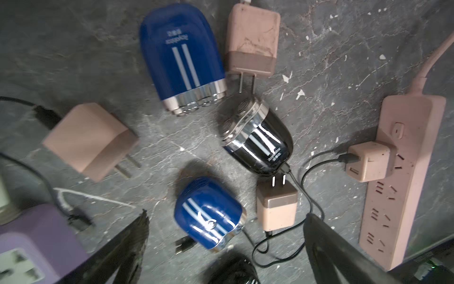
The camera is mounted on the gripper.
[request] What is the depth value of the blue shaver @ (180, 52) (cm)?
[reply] 11 centimeters
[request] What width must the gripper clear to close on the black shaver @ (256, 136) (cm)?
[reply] 6 centimeters
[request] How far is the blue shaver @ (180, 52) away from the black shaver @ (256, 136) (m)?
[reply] 0.08 meters
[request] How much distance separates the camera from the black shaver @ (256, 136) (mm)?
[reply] 137 millimeters
